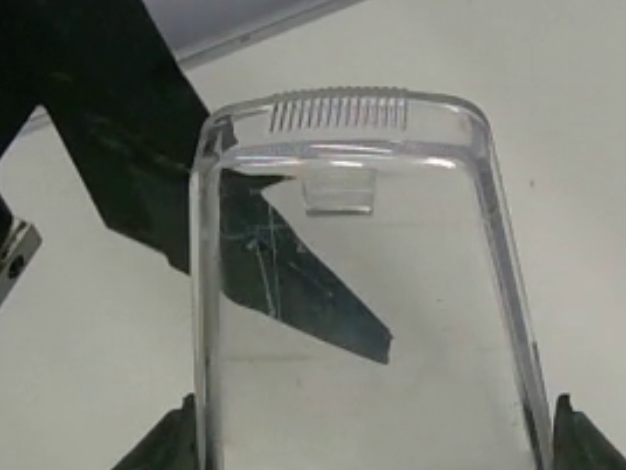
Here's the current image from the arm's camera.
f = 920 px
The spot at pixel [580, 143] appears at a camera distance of 25.5 inches.
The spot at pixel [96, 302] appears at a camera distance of 23.5 inches.
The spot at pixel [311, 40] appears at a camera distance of 28.6 inches.
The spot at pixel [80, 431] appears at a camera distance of 21.4 inches.
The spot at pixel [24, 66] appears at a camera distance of 7.0 inches.
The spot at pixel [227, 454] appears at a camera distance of 5.8 inches.
